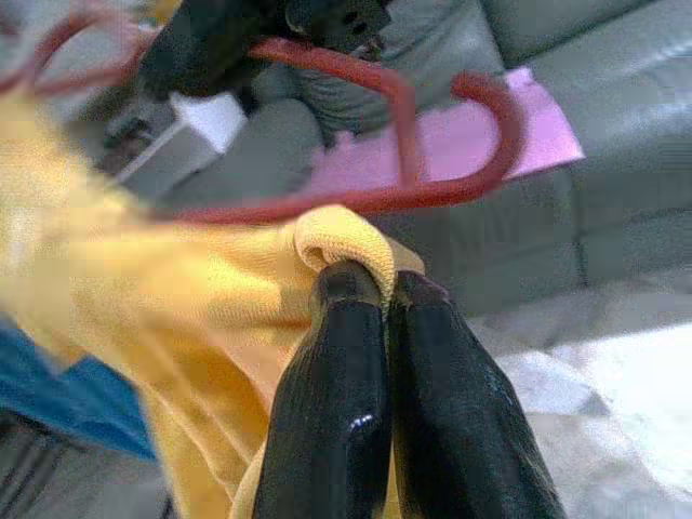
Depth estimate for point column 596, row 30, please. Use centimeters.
It's about 98.9 centimeters away.

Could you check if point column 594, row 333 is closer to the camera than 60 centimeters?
Nope

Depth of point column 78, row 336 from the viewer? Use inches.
About 5.8 inches.

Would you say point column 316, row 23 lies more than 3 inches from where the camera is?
Yep

